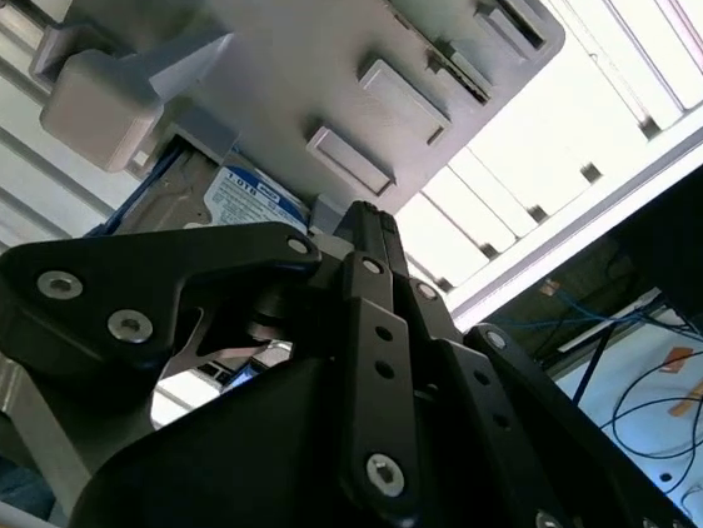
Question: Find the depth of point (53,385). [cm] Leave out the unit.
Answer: 7

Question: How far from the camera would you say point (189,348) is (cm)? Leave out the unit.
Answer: 10

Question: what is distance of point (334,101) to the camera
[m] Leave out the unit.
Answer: 0.28

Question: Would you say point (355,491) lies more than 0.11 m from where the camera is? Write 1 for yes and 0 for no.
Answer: 0

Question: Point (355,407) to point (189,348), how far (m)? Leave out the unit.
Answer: 0.05

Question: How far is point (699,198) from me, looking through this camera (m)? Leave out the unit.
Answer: 1.10

